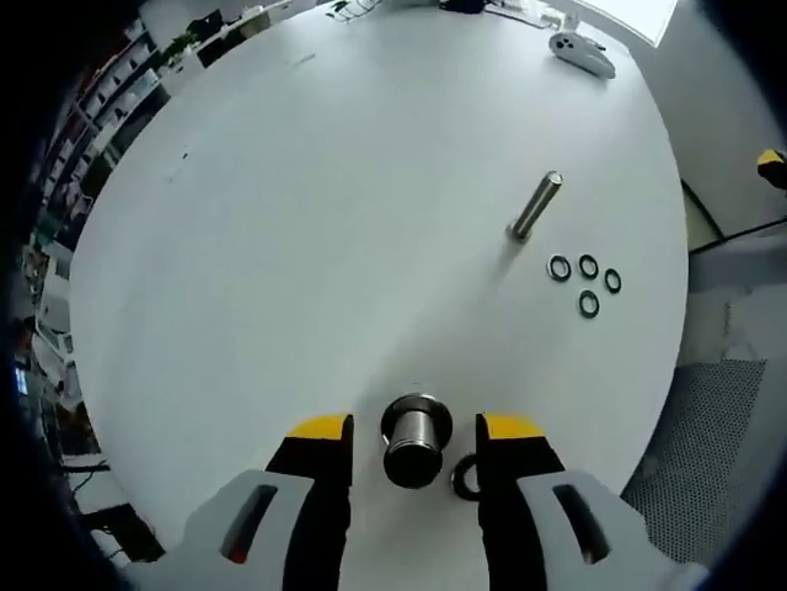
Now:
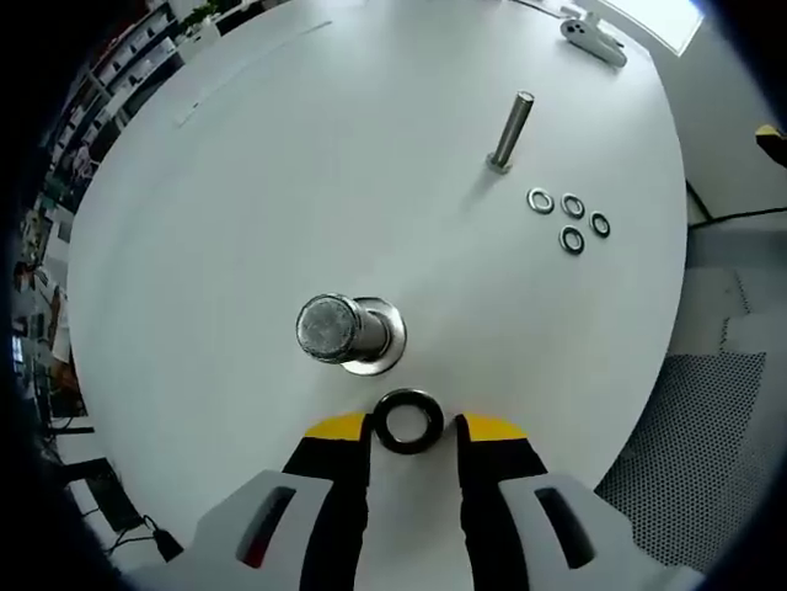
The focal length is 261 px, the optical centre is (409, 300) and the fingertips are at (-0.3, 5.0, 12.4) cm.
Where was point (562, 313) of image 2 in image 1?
[580, 374]
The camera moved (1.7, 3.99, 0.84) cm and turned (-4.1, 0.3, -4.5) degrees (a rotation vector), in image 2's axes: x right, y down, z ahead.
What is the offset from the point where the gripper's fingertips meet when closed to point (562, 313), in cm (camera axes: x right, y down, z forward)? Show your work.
In image 1: (580, 374)
Lens distortion: too large to triangulate
Depth by eye ≈ 13.4 cm
Right of the camera ≈ 9.0 cm
Down from the camera ≈ 0.8 cm
From the fingertips = (right, down, depth) − fingertips = (9.0, 0.8, 13.4) − (-0.3, 5.0, 12.4) = (9.3, -4.2, 1.0) cm
Between the fingers? no
